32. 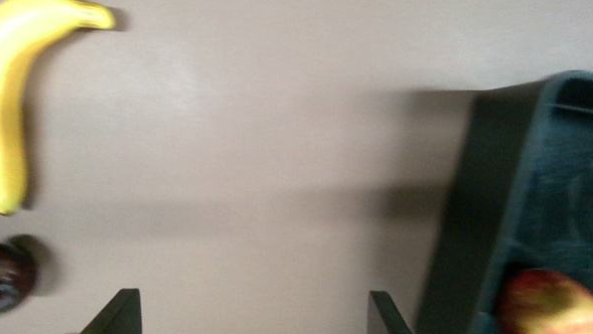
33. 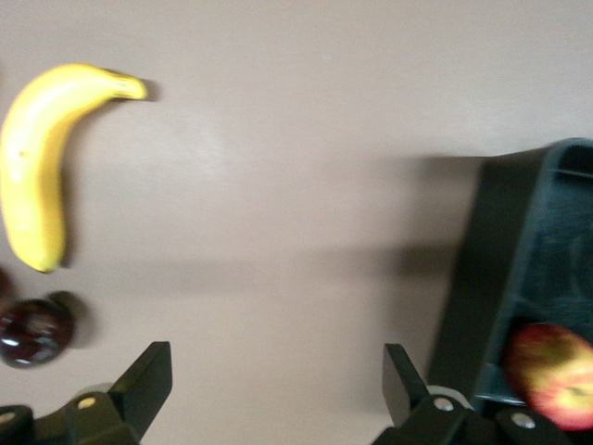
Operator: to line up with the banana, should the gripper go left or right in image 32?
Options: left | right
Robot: left
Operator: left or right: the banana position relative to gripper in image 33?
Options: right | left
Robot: left
